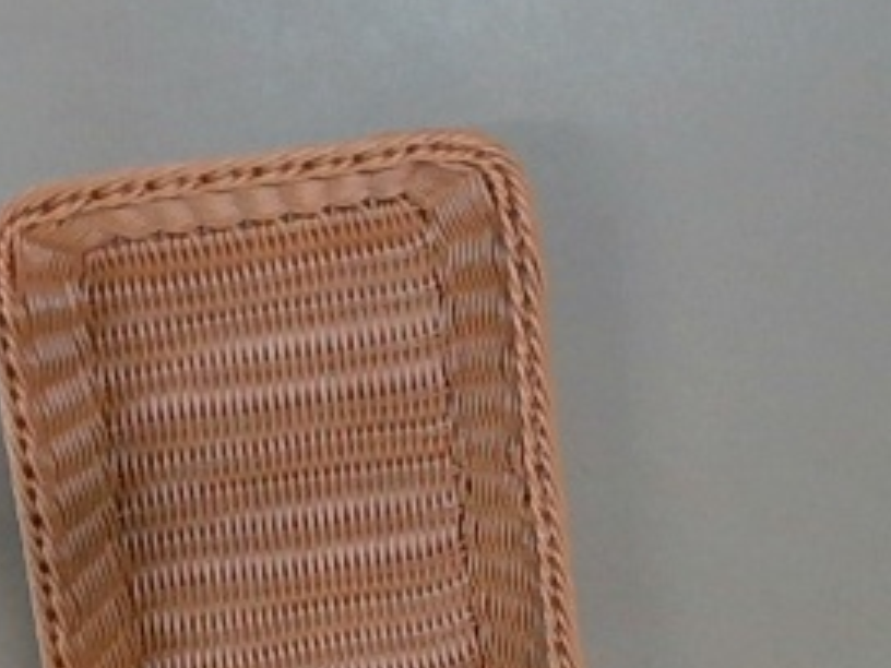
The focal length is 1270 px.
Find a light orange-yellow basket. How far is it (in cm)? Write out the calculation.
Location: (273, 361)
Edges: (26, 553), (558, 477)
Apparent size = sqrt((558 - 26)**2 + (553 - 477)**2) = 537 px
True size ~ 24.3 cm
Distance = focal length * true size / apparent size = 1270 * 24.3 / 537 = 57.5 cm
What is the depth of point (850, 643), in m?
0.641
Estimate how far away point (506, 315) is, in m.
0.567
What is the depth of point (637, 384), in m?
0.624
